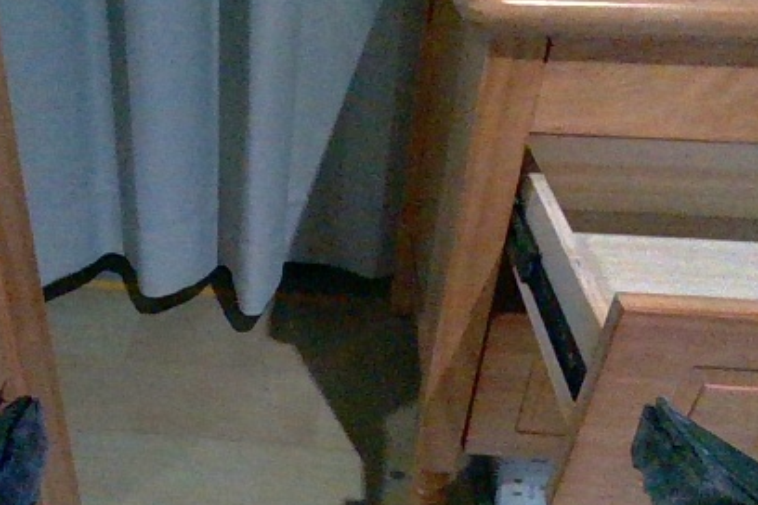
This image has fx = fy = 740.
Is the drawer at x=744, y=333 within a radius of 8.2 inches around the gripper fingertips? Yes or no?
no
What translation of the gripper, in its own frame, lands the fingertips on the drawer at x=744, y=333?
right 8.3 inches, then down 4.9 inches, then forward 8.0 inches
